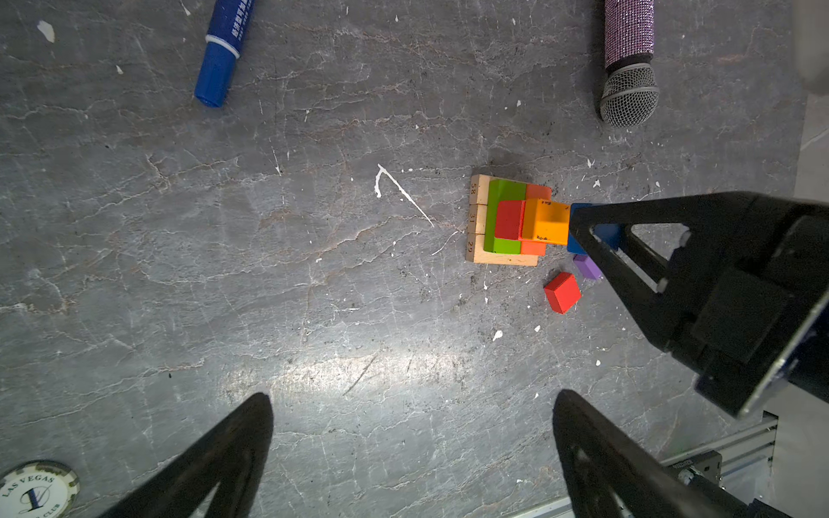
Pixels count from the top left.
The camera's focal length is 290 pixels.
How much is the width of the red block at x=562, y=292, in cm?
about 3.6 centimeters
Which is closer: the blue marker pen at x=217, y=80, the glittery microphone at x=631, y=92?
the blue marker pen
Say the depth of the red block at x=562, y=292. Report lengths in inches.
about 12.0 inches
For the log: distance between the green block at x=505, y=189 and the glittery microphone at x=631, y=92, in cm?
about 16.6 centimeters
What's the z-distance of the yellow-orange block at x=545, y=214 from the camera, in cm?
about 21.3 centimeters
